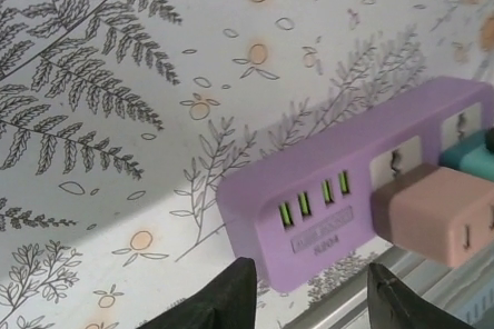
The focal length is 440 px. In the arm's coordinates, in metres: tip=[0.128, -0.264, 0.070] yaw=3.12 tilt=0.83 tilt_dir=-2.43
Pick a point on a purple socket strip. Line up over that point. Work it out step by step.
Purple socket strip: pixel (295, 208)
Going straight down, the gripper lands at: (263, 241)
Error right in the image: about 0.015 m
Error up in the image: about 0.010 m
Image right, in the arm's axes = (cos(yaw), sin(yaw)) = (cos(3.12), sin(3.12)) = (-1.000, 0.022)
Image up, in the arm's axes = (-sin(yaw), cos(yaw)) = (-0.022, -1.000)
Move = error right * image right + error up * image up = 0.015 * (-1.000, 0.022) + 0.010 * (-0.022, -1.000) = (-0.015, -0.010) m
Goal = tip + move = (0.128, -0.264) + (-0.015, -0.010) = (0.113, -0.274) m
Length of the move = sqrt((-0.015)^2 + (-0.010)^2) = 0.018 m
Already lined up (within 0.02 m)? 0.018 < 0.02, so yes
